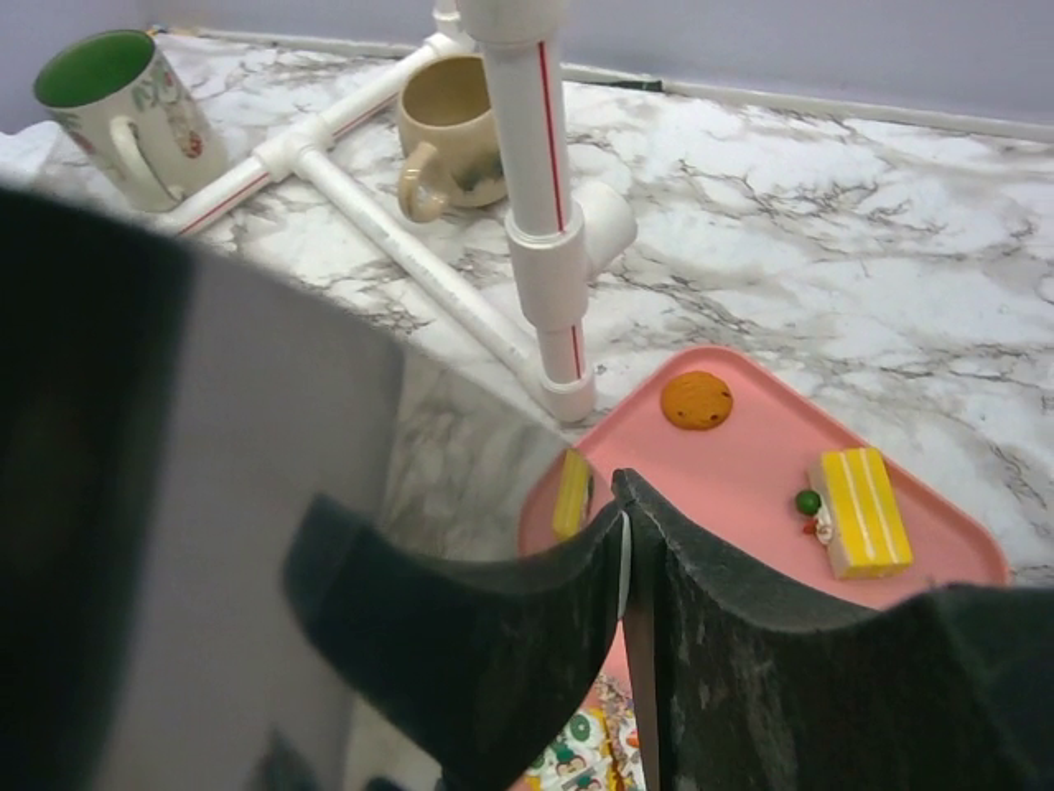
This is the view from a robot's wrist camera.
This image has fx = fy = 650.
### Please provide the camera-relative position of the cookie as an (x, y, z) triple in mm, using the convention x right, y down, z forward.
[103, 1, 407]

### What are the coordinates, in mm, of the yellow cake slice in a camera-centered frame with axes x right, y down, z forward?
[175, 58, 337]

